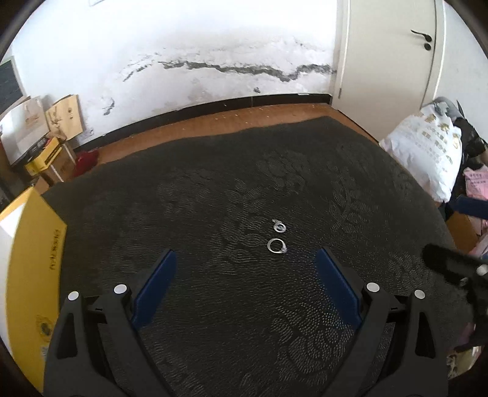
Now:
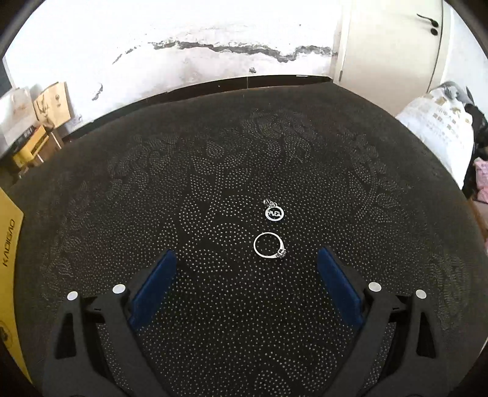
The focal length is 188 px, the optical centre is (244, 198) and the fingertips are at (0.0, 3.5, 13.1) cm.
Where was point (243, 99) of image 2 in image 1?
[256, 141]
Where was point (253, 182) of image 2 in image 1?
[266, 208]
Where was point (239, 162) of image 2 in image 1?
[256, 194]
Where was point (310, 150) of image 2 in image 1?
[304, 184]
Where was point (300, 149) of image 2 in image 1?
[297, 184]
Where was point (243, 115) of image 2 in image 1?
[256, 156]
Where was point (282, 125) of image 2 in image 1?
[286, 164]
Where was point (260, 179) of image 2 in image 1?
[270, 206]
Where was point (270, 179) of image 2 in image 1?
[277, 206]
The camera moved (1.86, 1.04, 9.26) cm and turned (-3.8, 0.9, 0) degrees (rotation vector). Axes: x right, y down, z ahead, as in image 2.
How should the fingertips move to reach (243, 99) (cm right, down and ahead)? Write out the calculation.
In image 1: (256, 141)
Lens distortion: too large to triangulate
Depth ≈ 24.9 cm
Right of the camera ≈ -0.2 cm
Down from the camera ≈ -14.5 cm
Offset = (right, down, depth) - fingertips = (-0.2, -14.5, 24.9) - (0.0, 3.5, 13.1) = (-0.2, -18.0, 11.8) cm
Is that point where the fingertips would close? no
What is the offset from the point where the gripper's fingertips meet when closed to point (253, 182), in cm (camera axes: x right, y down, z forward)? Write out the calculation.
In image 1: (266, 208)
Lens distortion: too large to triangulate
Depth ≈ 15.3 cm
Right of the camera = (x - centre x) × depth / focal length = (253 - 244) × 15.3 / 188 = 0.7 cm
Down from the camera = (y - centre y) × depth / focal length = (182 - 198) × 15.3 / 188 = -1.3 cm
Offset = (right, down, depth) - fingertips = (0.7, -1.3, 15.3) - (0.0, 3.5, 13.1) = (0.7, -4.8, 2.2) cm
Is that point where the fingertips would close? no
